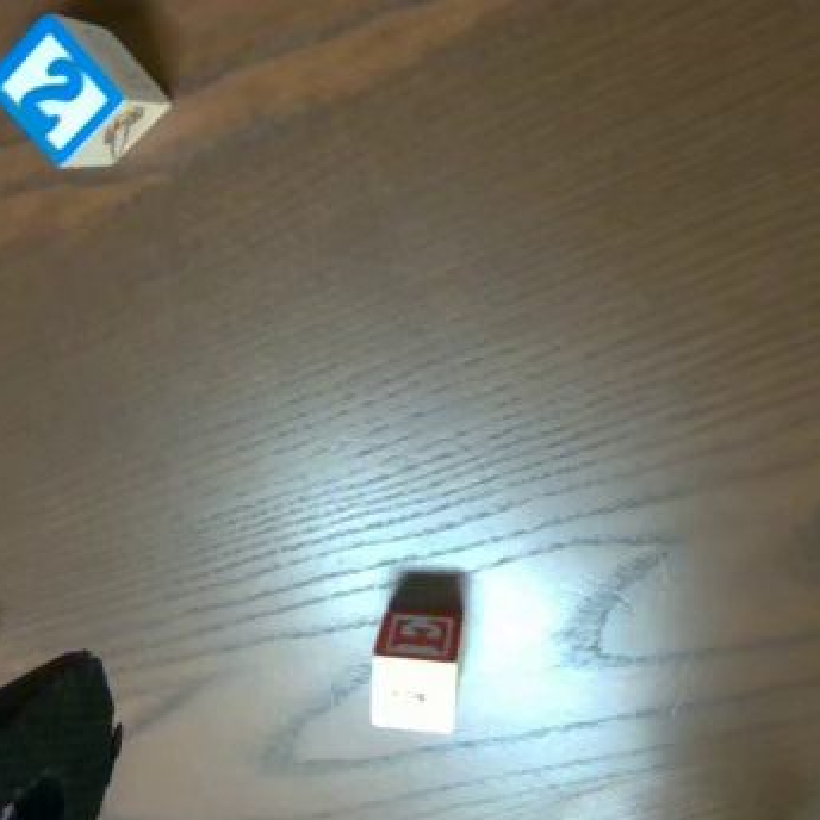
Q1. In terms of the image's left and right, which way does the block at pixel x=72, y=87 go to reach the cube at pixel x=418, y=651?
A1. right

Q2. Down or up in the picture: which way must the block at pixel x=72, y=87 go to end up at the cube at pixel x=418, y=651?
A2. down

